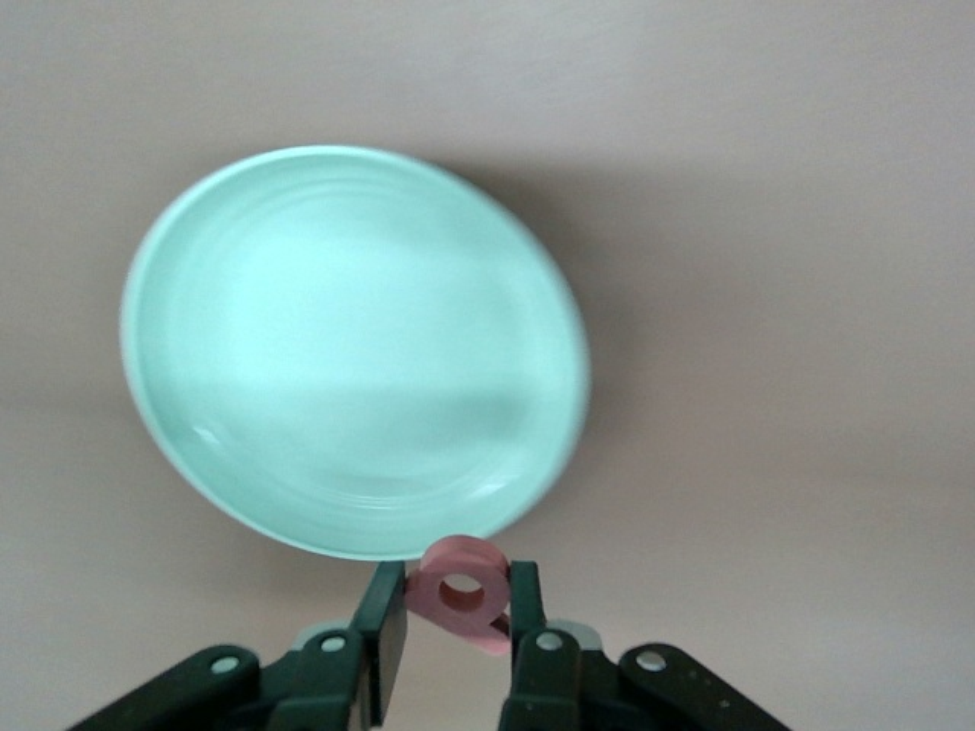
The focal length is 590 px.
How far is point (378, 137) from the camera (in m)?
0.24
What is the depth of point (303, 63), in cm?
22.7
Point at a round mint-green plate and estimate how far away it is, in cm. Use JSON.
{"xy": [354, 341], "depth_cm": 27.1}
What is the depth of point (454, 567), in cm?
15.8
